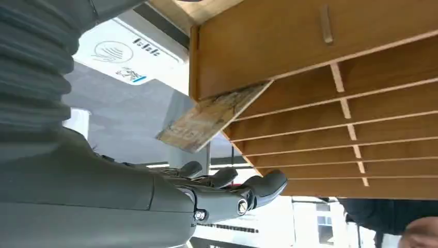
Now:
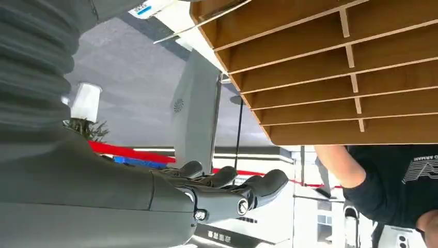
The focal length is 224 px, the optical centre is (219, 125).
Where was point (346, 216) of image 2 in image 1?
[347, 221]
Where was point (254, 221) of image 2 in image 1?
[255, 231]
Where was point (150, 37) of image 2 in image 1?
hidden
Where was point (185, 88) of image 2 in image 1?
[176, 108]
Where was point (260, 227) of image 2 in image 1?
[262, 236]
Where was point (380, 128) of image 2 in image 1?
[381, 182]
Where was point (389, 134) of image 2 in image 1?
[390, 188]
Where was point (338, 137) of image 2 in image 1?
[341, 189]
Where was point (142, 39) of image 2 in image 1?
hidden
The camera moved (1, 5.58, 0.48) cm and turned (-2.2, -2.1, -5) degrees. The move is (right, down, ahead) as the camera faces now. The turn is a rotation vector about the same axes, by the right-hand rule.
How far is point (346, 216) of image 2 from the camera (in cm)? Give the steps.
Match in image 1: (347, 221)
Lens distortion: small
Corrected for the turn = (347, 221) rotated by (2.2, 2.1, 5) degrees = (347, 224)
Shift in y = 224 − 216 = 8 px, too small to triangulate
Depth by eye ≈ 154.5 cm
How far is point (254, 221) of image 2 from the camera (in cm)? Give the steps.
Match in image 1: (255, 231)
Lens distortion: small
Corrected for the turn = (255, 231) rotated by (2.2, 2.1, 5) degrees = (254, 224)
Shift in y = 224 − 221 = 3 px, too small to triangulate
Depth by eye ≈ 388.4 cm
